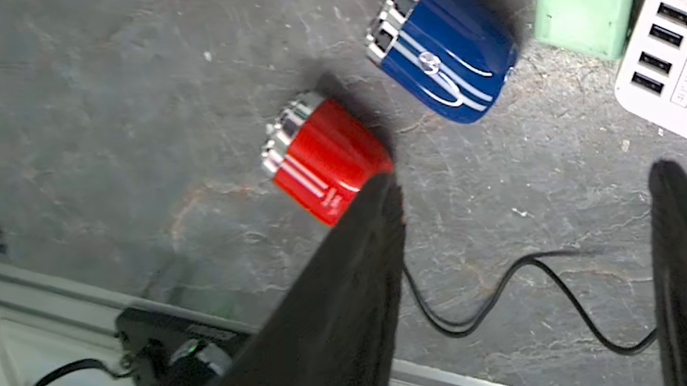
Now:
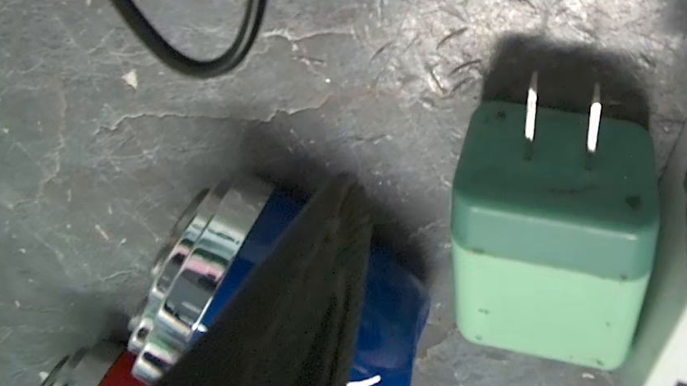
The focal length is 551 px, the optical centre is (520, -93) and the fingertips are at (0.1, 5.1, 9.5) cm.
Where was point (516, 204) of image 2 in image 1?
out of view
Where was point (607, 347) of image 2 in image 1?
[608, 41]
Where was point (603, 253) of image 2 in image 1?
out of view
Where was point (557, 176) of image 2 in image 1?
out of view
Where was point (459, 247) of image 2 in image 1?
out of view
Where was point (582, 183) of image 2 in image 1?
out of view
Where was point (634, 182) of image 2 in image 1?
out of view
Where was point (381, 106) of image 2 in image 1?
out of view
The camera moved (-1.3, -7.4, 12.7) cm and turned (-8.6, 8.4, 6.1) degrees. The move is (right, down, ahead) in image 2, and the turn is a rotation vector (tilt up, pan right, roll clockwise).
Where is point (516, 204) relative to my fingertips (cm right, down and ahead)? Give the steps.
Match in image 1: out of view, so can't triangulate
Depth by eye ≈ 10.8 cm
Right of the camera ≈ -0.1 cm
Down from the camera ≈ 5.4 cm
From the fingertips = (right, down, depth) − fingertips = (-0.1, 5.4, 10.8) − (0.1, 5.1, 9.5) = (-0.2, 0.3, 1.3) cm
Would closing now pinch that exact spot? maybe
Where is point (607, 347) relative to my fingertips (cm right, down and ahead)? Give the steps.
Match in image 1: (608, 41)
Lens distortion: small
Corrected for the turn = (608, 41) rotated by (8.6, -8.4, -6.1) degrees = (534, -51)
Disparity in y = -51 − 347 = -398 px
Pixels from centre = -51 − (-93) = 42 px
Depth = (focal length × move down − pixels from centre × move ahead) / disparity = (551 × (-7.4) − 42 × 12.7) / (-398) = (-4077.4 − 533.4) / (-398) = -4610.8 / (-398) = 11.6 cm
Right of the camera ≈ 1.8 cm
Down from the camera ≈ 8.7 cm
From the fingertips = (right, down, depth) − fingertips = (1.8, 8.7, 11.6) − (0.1, 5.1, 9.5) = (1.7, 3.6, 2.1) cm
Would closing now pinch that exact spot? no
